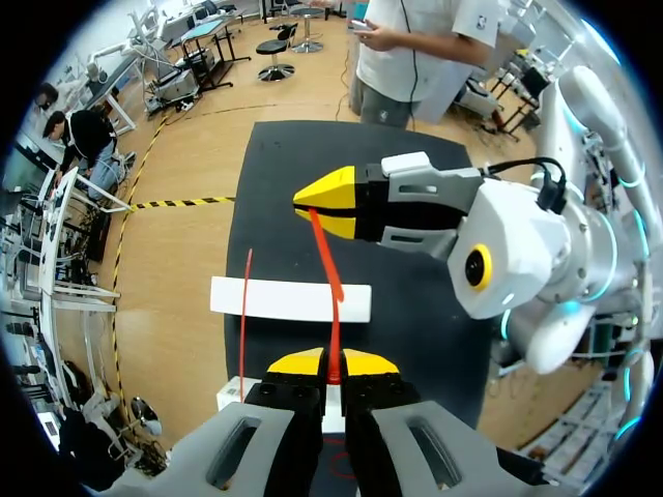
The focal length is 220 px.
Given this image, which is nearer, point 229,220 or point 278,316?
point 278,316

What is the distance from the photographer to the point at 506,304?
10.2cm

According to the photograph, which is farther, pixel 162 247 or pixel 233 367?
pixel 162 247

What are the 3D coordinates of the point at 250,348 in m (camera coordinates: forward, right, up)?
(0.426, -0.190, -0.203)

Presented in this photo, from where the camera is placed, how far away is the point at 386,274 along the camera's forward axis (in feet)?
1.579

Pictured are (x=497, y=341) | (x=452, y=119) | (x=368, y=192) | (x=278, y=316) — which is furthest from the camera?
(x=452, y=119)

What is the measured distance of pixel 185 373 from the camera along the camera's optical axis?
3.403 ft

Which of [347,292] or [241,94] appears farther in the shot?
[241,94]

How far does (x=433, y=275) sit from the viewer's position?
49.0 centimetres

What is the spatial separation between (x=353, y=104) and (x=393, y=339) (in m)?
1.649

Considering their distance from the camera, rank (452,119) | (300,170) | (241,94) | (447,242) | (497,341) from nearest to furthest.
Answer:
(447,242) → (300,170) → (497,341) → (241,94) → (452,119)

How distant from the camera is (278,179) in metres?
0.504

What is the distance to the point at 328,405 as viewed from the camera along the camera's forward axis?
1.062 ft

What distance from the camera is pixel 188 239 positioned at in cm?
120.8

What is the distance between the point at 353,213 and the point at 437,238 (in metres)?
0.068

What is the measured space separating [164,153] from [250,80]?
1.097 m

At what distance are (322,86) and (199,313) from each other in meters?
2.068

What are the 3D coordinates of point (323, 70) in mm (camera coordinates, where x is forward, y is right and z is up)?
(1615, -129, 1857)

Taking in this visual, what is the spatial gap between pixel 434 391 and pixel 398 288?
11.48 inches

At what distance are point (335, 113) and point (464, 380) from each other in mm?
1837

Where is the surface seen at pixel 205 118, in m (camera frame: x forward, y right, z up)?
(1.409, -1.165, 1.226)

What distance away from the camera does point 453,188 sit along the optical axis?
0.124m

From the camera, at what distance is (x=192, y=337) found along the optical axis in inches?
43.02
